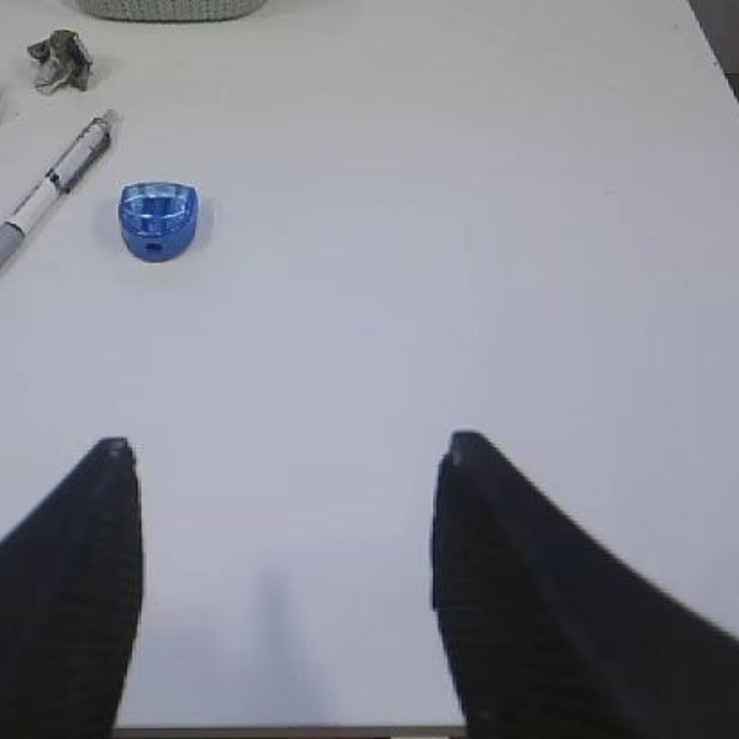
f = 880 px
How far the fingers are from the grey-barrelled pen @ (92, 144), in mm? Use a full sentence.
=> The distance separating the grey-barrelled pen @ (92, 144) from the fingertips is 369 mm.
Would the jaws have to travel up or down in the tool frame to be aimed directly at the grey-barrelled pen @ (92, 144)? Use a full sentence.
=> For pointing at the grey-barrelled pen @ (92, 144), the required vertical shift in the gripper's frame is down.
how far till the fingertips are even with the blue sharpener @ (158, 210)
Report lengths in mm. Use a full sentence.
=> The fingertips would draw level with the blue sharpener @ (158, 210) after a forward move of 303 mm.
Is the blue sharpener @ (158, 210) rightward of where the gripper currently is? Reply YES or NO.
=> NO
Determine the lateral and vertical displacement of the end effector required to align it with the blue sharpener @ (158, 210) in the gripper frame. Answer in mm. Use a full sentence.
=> In the tool frame, pointing the fingers straight at the blue sharpener @ (158, 210) calls for a shift of 55 mm to the left and 74 mm down.
